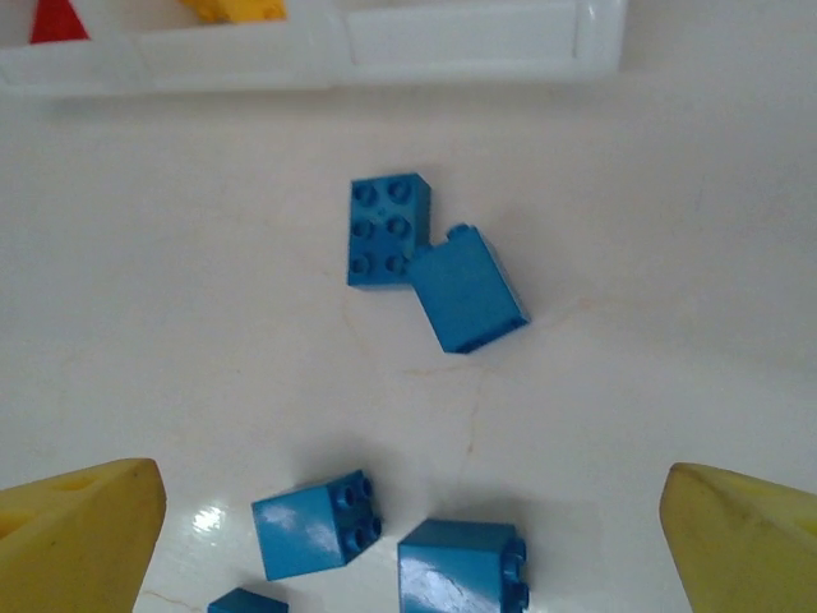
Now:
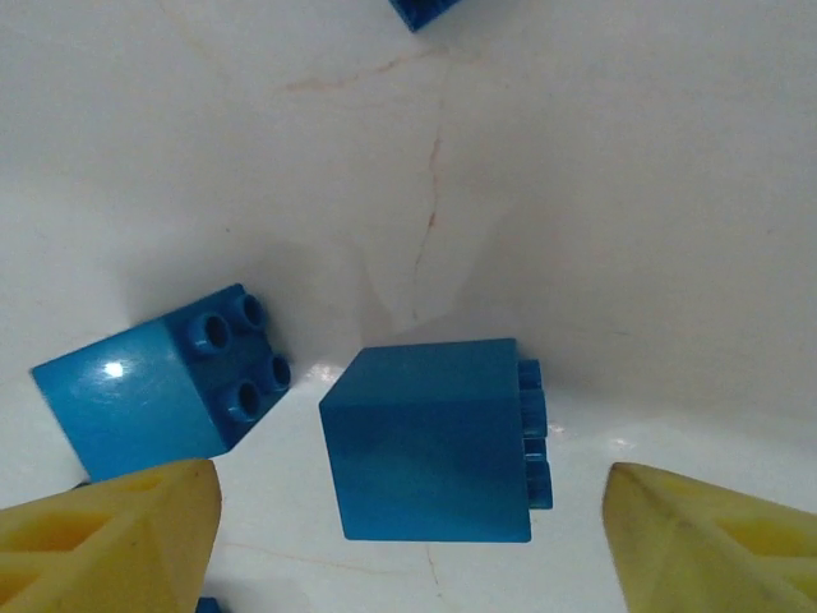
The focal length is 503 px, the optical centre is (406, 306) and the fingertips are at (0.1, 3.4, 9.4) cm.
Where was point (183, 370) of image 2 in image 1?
[330, 515]
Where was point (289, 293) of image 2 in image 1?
[387, 479]
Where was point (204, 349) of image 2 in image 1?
[342, 505]
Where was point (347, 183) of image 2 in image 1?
[426, 423]
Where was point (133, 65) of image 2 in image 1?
[328, 350]
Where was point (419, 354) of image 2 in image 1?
[457, 526]
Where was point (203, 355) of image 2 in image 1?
[341, 509]
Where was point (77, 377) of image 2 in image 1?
[274, 510]
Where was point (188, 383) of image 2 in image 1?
[331, 523]
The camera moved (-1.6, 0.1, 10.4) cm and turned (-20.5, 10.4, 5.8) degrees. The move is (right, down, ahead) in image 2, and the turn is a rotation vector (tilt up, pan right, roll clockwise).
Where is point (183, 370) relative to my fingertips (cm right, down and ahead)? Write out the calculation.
Same point in image 1: (330, 515)
Lens distortion: small
Without the rotation = (330, 515) rotated by (20.5, -10.4, -5.8) degrees = (255, 339)
Shift in x = 255 - 183 = 72 px
Pixels from centre = 255 - 406 = -151 px
Depth = (focal length * move right - pixels from centre * move ahead) / shift = (503 * (-1.6) - (-151) * 10.4) / 72 = (-804.8 - (-1570.4)) / 72 = 765.6 / 72 = 10.6 cm
Right of the camera = (x - centre x) * depth / focal length = (183 - 406) * 10.6 / 503 = -4.7 cm
Down from the camera = (y - centre y) * depth / focal length = (370 - 306) * 10.6 / 503 = 1.3 cm
From the fingertips = (right, down, depth) - fingertips = (-4.7, 1.3, 10.6) - (0.1, 3.4, 9.4) = (-4.8, -2.1, 1.2) cm
Would the fingertips close on that exact spot? no
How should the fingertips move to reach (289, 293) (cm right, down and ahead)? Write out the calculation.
Same point in image 1: (387, 479)
Lens distortion: small, but the point shifts too little to triangulate reliably
Estimated depth: about 12.6 cm
Right of the camera = (x - centre x) * depth / focal length = (289 - 406) * 12.6 / 503 = -2.9 cm
Down from the camera = (y - centre y) * depth / focal length = (293 - 306) * 12.6 / 503 = -0.3 cm
From the fingertips = (right, down, depth) - fingertips = (-2.9, -0.3, 12.6) - (0.1, 3.4, 9.4) = (-3.0, -3.7, 3.2) cm
Would the fingertips close on that exact spot? no
